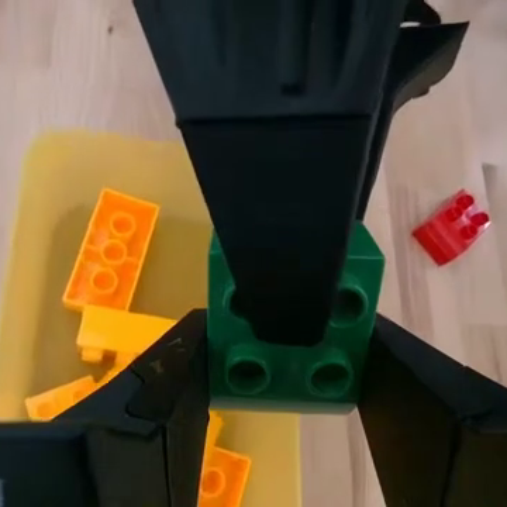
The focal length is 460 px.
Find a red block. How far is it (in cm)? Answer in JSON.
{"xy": [449, 231], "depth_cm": 30.9}
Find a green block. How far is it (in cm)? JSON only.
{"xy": [268, 375], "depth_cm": 8.8}
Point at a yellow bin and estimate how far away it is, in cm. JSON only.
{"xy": [80, 162], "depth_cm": 21.6}
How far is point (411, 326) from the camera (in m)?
0.298
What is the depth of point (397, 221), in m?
0.319
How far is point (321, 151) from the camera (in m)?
0.063
